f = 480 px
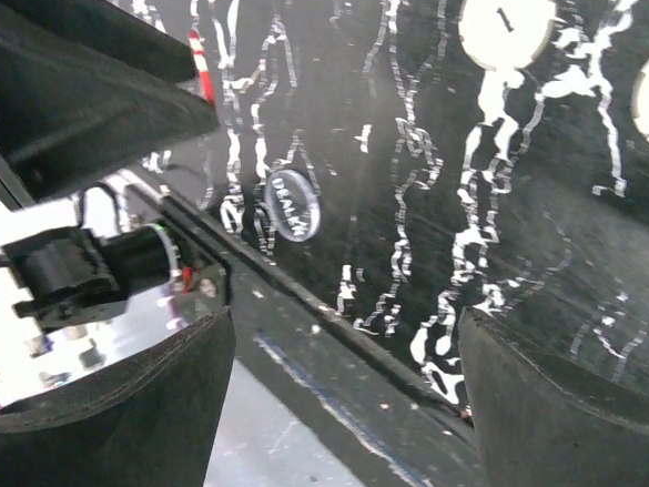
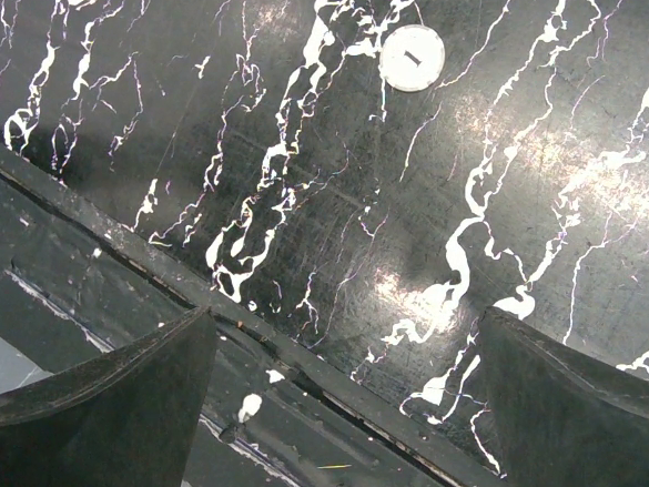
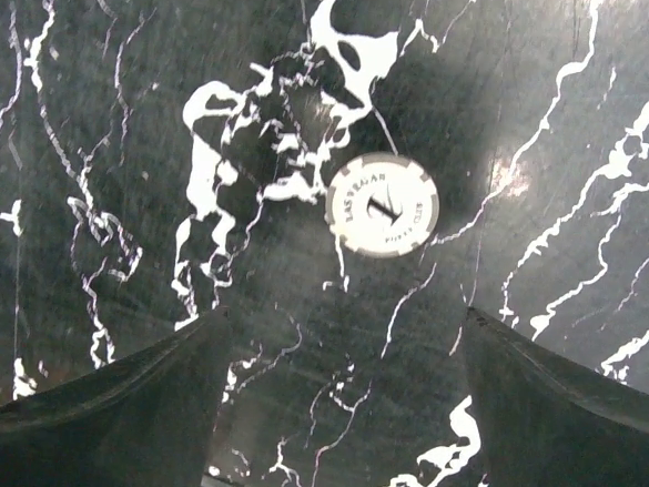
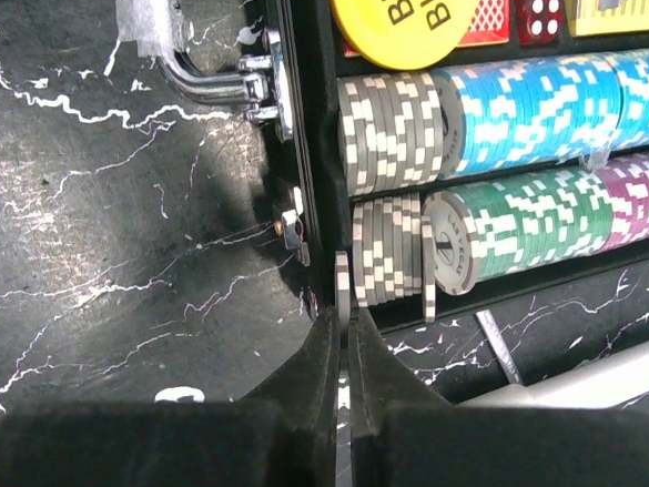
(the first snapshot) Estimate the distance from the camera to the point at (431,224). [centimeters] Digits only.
25.5

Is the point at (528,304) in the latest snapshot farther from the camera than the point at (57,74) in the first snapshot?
Yes.

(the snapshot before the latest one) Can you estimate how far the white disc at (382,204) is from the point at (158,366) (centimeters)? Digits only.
9.8

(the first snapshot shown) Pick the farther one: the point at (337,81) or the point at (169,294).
point at (169,294)

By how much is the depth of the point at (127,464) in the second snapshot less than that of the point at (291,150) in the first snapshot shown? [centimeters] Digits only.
23.0

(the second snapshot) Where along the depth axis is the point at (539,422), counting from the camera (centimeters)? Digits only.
9.7

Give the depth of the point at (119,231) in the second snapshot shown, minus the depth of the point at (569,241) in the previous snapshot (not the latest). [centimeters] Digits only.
20.5

